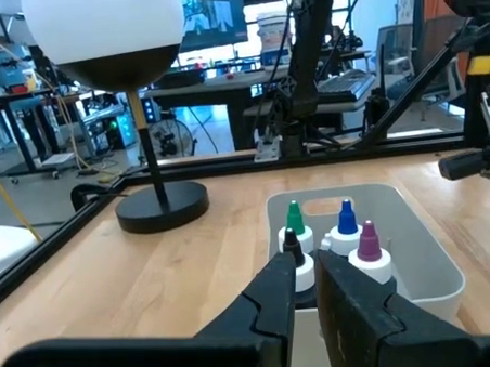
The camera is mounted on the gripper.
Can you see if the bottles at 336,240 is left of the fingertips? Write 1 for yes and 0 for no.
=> 0
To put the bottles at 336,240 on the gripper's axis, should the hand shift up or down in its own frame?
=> down
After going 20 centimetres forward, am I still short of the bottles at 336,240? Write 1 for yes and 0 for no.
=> 0
